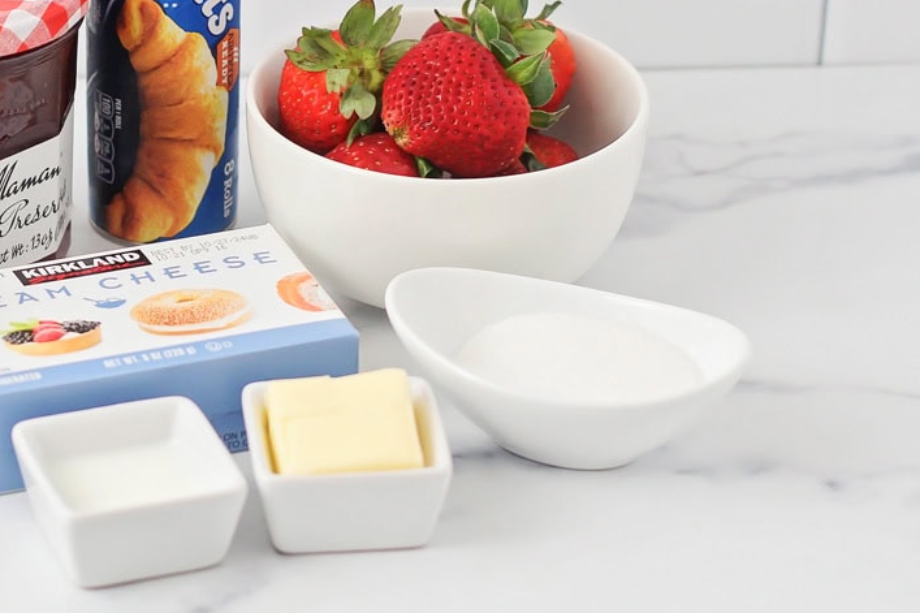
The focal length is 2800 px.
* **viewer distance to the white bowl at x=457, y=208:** 81 cm
